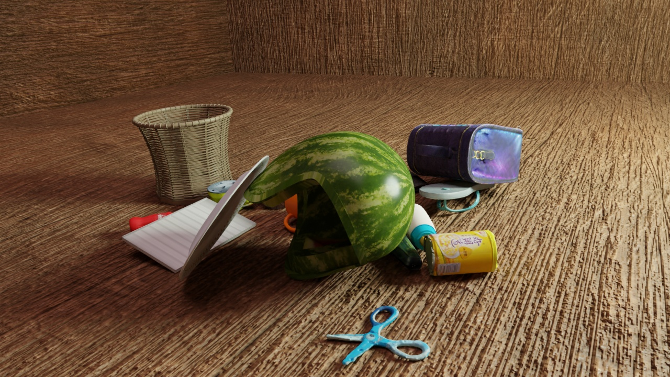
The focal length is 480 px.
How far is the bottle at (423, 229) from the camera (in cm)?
86.6
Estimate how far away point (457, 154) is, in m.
1.00
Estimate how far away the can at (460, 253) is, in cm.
76.3
